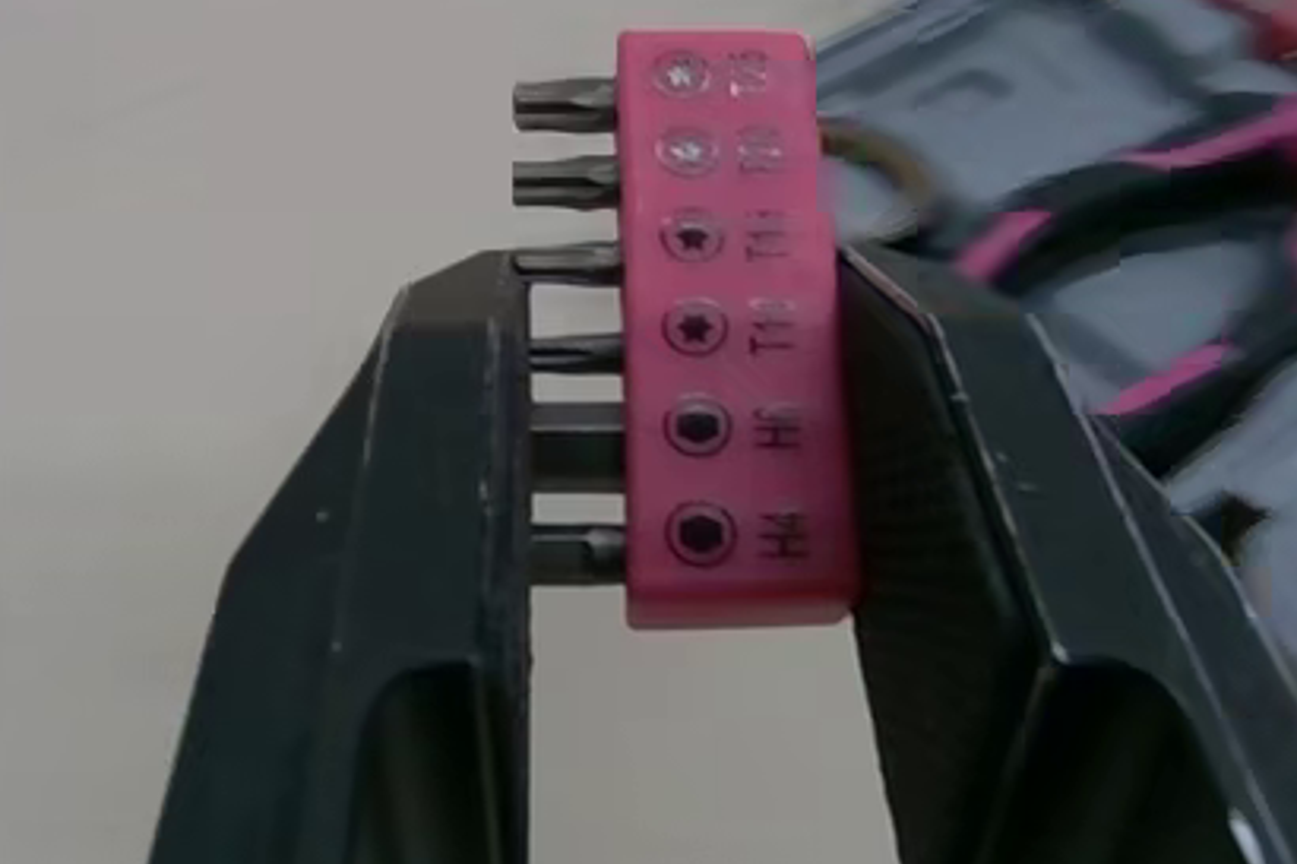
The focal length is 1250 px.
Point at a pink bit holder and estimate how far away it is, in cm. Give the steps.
Pixel: (732, 333)
Opposite edges: (624, 331), (836, 324)
Apparent size = sqrt((836 - 624)^2 + (331 - 324)^2) = 212 px
True size ≈ 1.5 cm
Depth = focal length * true size / apparent size = 1250 * 1.5 / 212 = 8.8 cm
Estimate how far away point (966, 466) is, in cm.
6.5
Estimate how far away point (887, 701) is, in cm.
7.5
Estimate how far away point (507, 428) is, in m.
0.07
